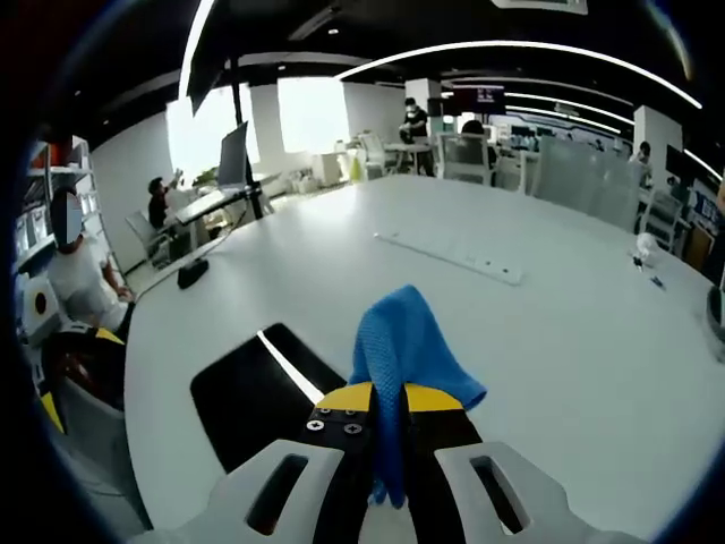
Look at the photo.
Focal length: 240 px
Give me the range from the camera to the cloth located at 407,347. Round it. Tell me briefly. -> The camera is 13 centimetres from the cloth located at 407,347.
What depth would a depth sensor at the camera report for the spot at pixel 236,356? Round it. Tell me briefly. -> I'd estimate 24 centimetres.
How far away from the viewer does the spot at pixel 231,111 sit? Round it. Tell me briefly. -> It's about 295 centimetres away.
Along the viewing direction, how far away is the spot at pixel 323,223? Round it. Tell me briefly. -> Estimated at 59 centimetres.
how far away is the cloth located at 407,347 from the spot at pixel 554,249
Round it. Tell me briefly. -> It comes to 46 centimetres.
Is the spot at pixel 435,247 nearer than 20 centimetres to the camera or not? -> No
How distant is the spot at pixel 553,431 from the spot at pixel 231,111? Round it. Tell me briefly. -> 508 centimetres
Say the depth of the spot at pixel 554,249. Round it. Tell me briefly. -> Maybe 40 centimetres.
